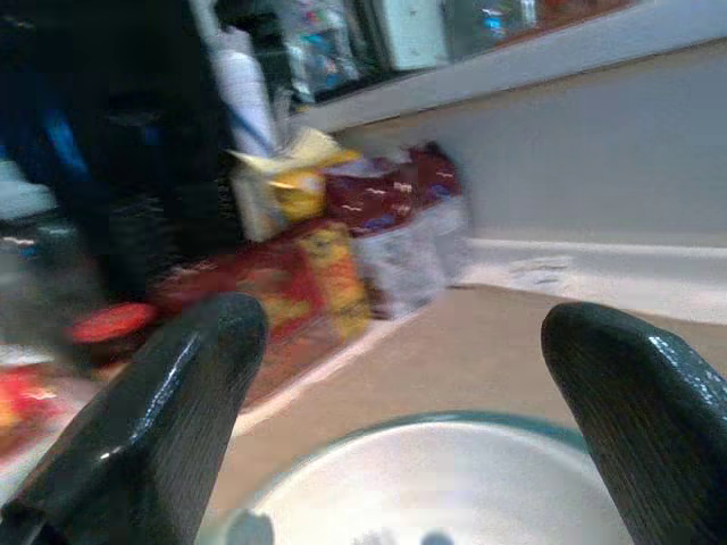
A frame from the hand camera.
### What is the depth value of pixel x=521, y=475? A rough figure will do.
about 19 centimetres

### What's the additional depth of pixel x=289, y=307 compared with pixel x=18, y=449? A rough figure will do.
about 14 centimetres

### From pixel x=339, y=18, how far is pixel x=18, y=449? A rough figure will do.
about 68 centimetres

### How far back from the lens is pixel x=398, y=38? A rough figure will do.
about 68 centimetres

### Depth-wise, pixel x=339, y=18 or pixel x=368, y=250: which comes first?
pixel x=368, y=250

### Give an estimate of the distance between pixel x=368, y=250 and pixel x=398, y=38. A rough figure will do.
about 38 centimetres

